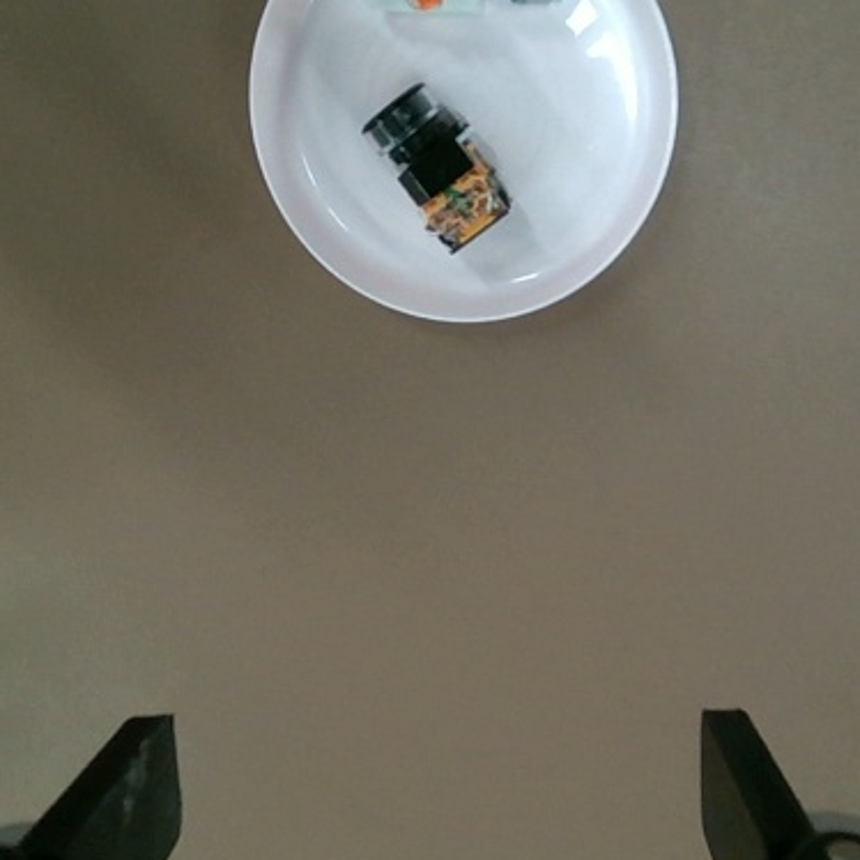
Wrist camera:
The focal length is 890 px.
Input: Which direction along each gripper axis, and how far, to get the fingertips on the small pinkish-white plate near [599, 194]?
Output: Right: 5.8 cm; up: 12.5 cm; forward: 24.6 cm.
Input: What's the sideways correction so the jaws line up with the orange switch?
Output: Left: 1.2 cm.
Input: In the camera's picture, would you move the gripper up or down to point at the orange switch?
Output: Up.
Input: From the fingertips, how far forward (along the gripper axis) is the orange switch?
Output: 22.9 cm.
